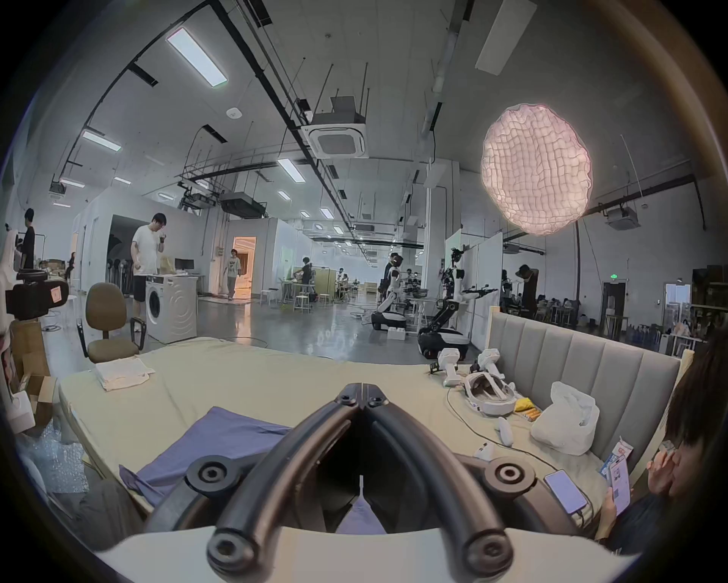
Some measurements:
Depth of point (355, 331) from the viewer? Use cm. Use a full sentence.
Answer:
The depth of point (355, 331) is 416.7 centimetres.
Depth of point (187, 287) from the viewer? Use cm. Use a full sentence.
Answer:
The depth of point (187, 287) is 216.9 centimetres.
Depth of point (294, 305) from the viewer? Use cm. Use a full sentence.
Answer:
The depth of point (294, 305) is 594.8 centimetres.
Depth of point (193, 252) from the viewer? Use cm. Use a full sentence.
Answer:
The depth of point (193, 252) is 591.2 centimetres.
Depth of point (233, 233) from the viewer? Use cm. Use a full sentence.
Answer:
The depth of point (233, 233) is 683.5 centimetres.
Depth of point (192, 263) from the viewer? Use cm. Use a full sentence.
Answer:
The depth of point (192, 263) is 581.4 centimetres.
